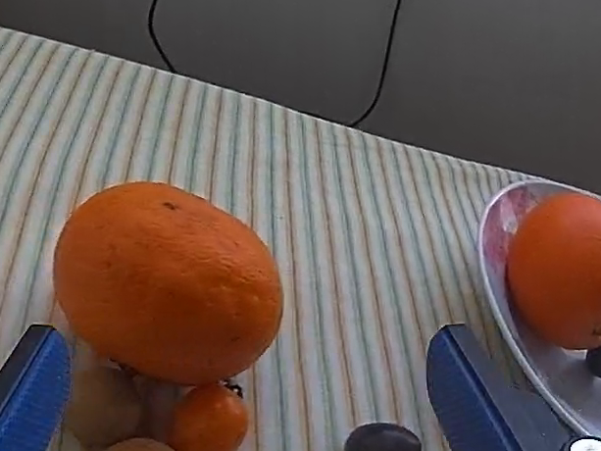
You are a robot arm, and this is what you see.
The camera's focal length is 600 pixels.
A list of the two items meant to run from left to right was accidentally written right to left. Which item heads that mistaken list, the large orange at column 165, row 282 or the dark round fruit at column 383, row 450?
The dark round fruit

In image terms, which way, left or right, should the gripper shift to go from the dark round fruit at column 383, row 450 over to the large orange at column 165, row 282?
Left

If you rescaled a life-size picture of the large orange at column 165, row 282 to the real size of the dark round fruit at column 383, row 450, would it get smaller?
Yes

